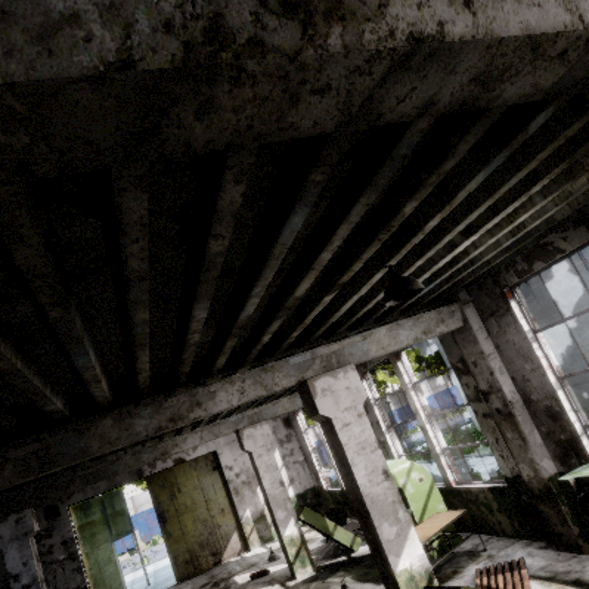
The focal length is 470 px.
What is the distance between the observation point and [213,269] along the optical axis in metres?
3.35

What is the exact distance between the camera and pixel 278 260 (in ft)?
12.1

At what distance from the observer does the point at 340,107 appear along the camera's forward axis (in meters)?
1.26

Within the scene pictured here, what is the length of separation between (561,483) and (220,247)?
5387 millimetres

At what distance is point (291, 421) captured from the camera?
61.8 feet

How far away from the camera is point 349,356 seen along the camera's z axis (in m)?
7.42

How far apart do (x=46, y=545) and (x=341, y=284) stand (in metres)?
15.9

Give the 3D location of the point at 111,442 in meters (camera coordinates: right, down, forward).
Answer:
(-2.42, 1.96, 5.97)

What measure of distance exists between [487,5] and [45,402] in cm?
510

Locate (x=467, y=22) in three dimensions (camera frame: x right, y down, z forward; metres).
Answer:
(0.41, -0.65, 1.22)

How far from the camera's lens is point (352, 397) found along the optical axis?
707 cm

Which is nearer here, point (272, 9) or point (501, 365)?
point (272, 9)

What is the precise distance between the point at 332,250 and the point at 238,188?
61.8 inches

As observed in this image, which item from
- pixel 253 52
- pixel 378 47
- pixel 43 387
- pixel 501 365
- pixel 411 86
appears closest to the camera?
pixel 253 52

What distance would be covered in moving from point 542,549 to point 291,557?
5.97 m

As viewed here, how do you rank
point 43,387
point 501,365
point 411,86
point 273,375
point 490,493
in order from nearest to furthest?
point 411,86 → point 43,387 → point 273,375 → point 501,365 → point 490,493

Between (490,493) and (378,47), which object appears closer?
(378,47)

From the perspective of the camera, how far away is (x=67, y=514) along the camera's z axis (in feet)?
50.9

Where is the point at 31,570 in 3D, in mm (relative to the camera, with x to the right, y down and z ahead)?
(-5831, 6139, 9753)

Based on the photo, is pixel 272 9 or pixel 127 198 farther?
pixel 127 198

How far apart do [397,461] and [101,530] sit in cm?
1253

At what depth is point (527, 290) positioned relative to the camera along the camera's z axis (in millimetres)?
28453

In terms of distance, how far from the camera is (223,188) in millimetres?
2457
